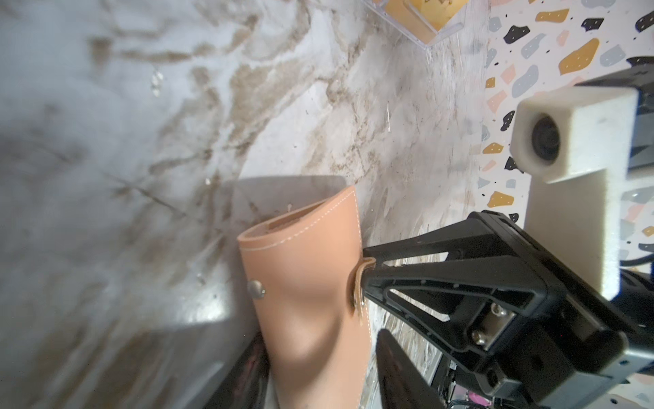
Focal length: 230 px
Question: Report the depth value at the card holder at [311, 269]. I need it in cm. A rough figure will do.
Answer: Roughly 8cm.

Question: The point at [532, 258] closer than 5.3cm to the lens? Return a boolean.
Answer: False

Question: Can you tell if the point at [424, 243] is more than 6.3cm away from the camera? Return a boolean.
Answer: True

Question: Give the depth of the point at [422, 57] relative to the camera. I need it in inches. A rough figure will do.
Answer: 8in, roughly.

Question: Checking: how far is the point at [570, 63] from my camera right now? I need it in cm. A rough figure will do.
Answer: Approximately 47cm.

